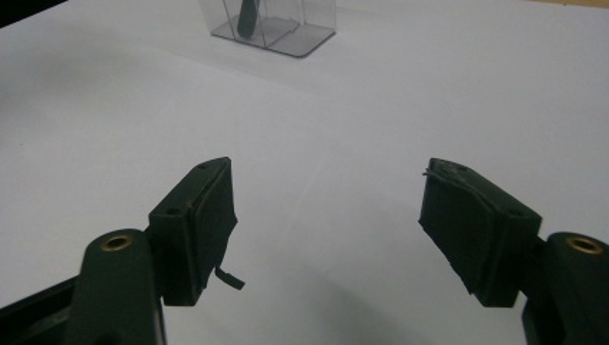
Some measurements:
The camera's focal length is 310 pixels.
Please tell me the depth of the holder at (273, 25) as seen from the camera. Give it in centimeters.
Close to 26.2cm.

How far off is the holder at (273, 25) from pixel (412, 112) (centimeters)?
That's roughly 14.0cm.

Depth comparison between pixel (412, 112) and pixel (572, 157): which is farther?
I'd go with pixel (412, 112).

